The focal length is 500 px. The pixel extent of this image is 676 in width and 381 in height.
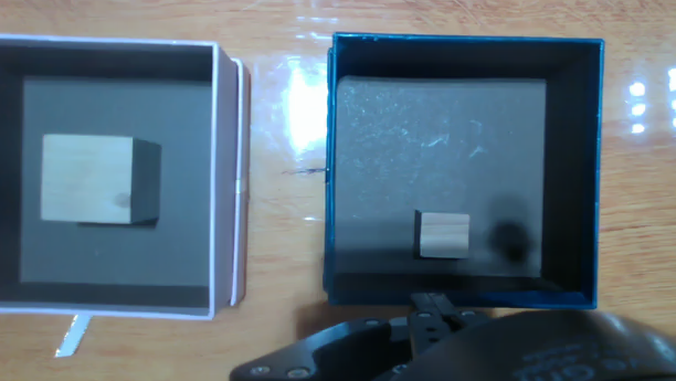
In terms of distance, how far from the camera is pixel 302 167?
1.108 ft

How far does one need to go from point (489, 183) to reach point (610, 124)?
0.310 ft

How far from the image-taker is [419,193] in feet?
1.088

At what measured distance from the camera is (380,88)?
332 millimetres

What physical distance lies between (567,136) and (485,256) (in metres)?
0.093

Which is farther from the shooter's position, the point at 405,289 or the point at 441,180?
the point at 441,180

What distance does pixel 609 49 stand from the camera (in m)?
0.341

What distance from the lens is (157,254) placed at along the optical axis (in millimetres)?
330

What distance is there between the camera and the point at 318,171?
0.338 m

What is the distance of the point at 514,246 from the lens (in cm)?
33.2

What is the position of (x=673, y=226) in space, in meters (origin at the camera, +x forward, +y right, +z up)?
(0.341, 0.230, -0.025)

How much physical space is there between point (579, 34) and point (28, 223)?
0.388 metres

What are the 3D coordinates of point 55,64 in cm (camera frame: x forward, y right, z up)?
(32.3, -18.1, 8.1)

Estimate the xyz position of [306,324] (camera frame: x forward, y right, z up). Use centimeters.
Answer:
(33.6, -2.1, -9.0)

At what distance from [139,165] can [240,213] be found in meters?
0.069

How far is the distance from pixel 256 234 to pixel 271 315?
55 mm

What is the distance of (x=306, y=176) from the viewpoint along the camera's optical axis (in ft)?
1.108

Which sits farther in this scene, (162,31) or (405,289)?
(162,31)

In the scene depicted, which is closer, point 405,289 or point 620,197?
point 405,289

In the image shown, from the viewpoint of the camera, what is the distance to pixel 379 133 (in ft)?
1.088

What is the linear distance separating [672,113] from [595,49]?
0.407 feet
